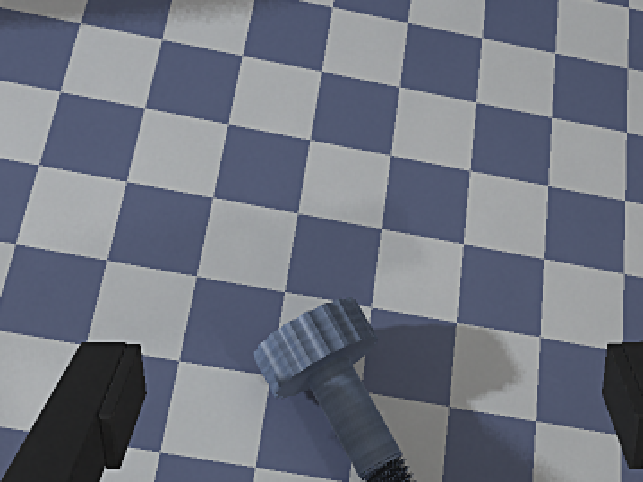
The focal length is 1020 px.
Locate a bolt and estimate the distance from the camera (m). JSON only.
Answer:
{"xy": [366, 438], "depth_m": 0.198}

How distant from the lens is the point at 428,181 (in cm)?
24.2

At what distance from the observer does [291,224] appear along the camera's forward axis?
9.16 inches

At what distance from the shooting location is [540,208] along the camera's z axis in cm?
24.3

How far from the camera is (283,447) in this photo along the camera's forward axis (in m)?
0.212

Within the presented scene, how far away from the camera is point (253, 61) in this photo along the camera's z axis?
0.817 ft

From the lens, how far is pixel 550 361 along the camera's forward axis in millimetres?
228

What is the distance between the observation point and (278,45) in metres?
0.252

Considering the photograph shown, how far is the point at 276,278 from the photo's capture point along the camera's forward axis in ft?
0.745
